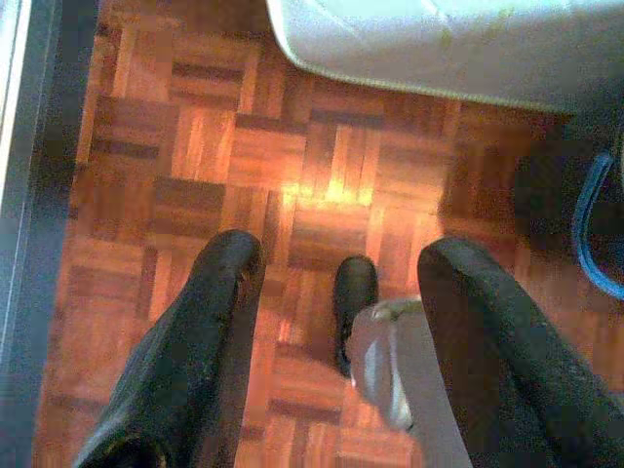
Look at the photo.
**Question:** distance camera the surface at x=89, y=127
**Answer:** Depth: 68.6 centimeters.

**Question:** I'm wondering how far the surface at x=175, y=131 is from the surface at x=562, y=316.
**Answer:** 73.5 centimeters

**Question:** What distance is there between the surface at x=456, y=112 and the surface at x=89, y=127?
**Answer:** Straight line: 63.2 centimeters.

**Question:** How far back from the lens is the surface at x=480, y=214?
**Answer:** Maybe 66.8 centimeters.

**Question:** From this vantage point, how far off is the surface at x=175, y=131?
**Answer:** I'd estimate 68.0 centimeters.

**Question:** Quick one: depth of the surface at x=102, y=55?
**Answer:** The surface at x=102, y=55 sits about 68.1 centimeters away.

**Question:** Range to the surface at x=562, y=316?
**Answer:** About 67.2 centimeters.

